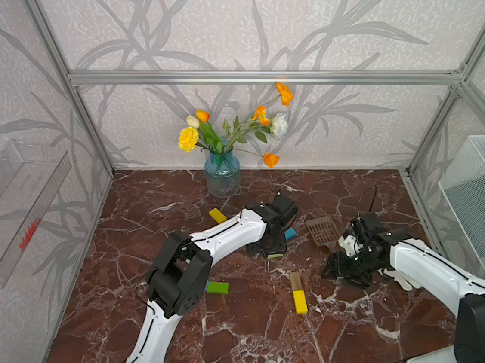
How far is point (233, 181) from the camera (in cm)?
115.0
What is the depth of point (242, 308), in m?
0.890
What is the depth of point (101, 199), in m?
1.206
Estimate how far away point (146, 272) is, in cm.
96.4
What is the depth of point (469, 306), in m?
0.443
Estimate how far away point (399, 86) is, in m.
1.018
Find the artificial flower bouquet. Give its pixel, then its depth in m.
(196, 134), 0.924 m
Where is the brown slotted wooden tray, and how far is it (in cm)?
(325, 232), 105.2 cm
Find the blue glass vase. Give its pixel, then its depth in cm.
(222, 171), 105.9 cm
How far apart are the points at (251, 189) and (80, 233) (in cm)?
60.9
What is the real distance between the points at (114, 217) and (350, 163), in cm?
91.2
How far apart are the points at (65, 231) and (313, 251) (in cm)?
78.3
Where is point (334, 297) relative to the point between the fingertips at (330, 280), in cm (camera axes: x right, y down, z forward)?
2.0, 5.8, 3.8
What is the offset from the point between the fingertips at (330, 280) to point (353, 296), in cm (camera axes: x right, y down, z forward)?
7.5, 5.5, 3.6
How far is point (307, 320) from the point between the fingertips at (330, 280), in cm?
12.7
